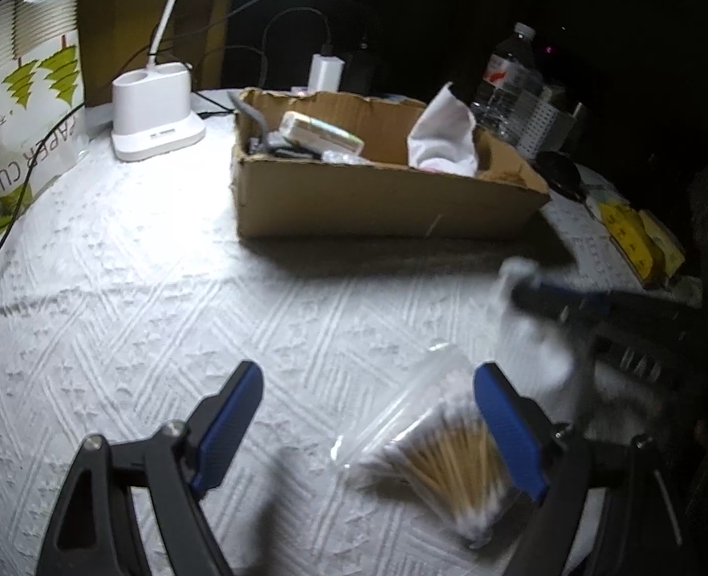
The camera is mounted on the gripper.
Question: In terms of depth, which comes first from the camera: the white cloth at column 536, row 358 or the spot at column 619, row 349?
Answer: spot at column 619, row 349

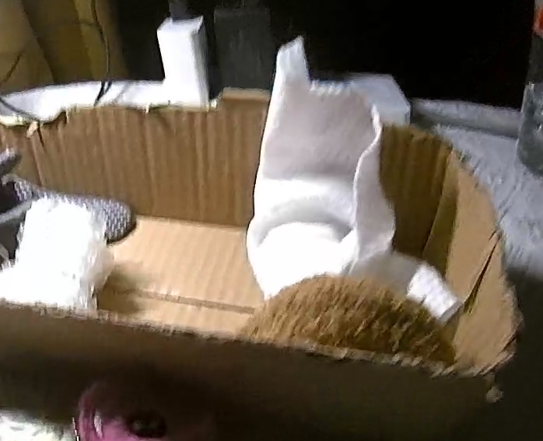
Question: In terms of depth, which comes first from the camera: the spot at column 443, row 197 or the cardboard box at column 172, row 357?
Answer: cardboard box at column 172, row 357

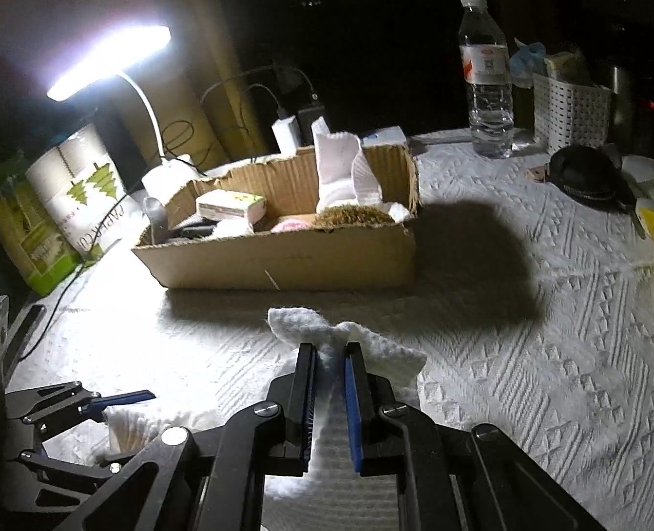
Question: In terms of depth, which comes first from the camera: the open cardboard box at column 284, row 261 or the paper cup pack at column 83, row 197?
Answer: open cardboard box

